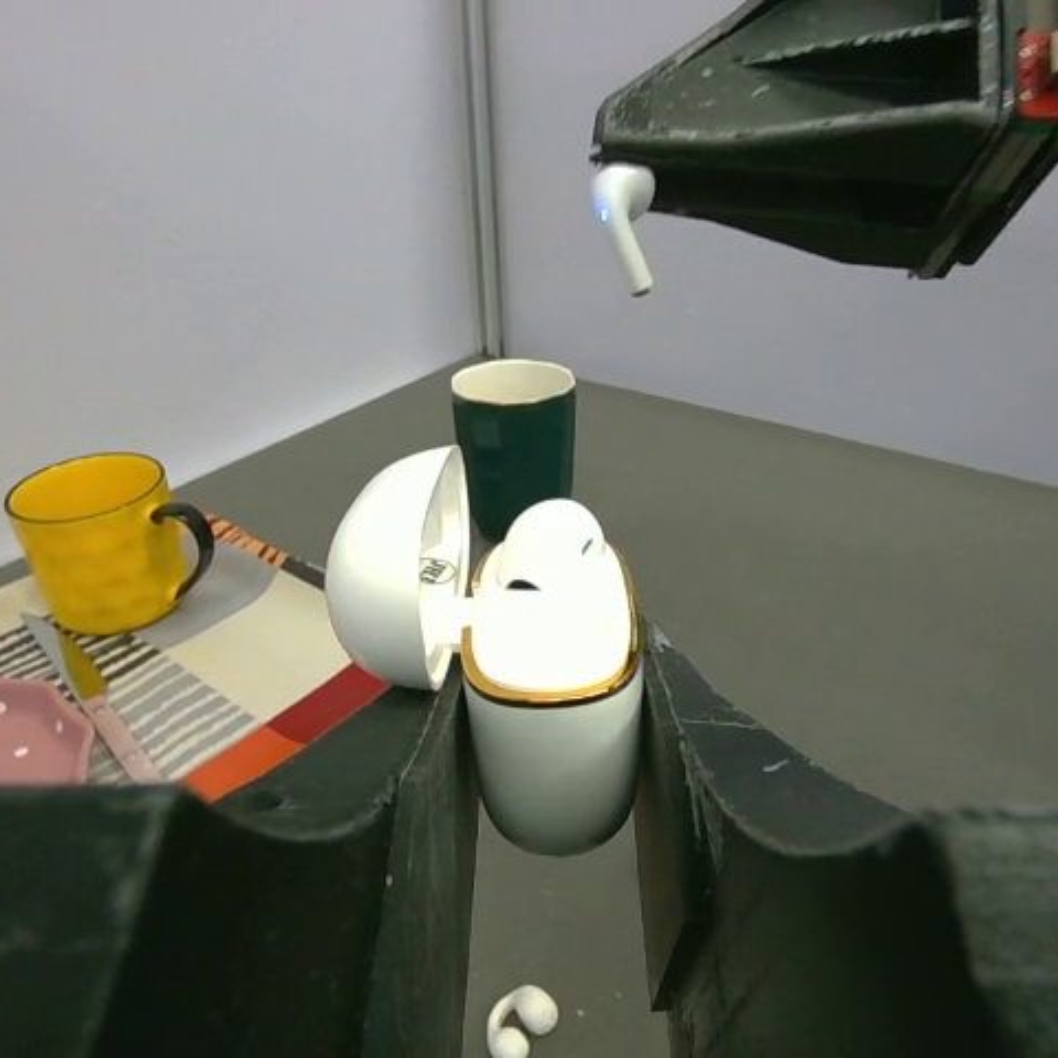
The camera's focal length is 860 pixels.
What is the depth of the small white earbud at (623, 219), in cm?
18.7
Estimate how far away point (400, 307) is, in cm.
89.6
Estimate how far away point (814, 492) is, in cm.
67.0
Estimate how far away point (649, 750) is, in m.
0.106
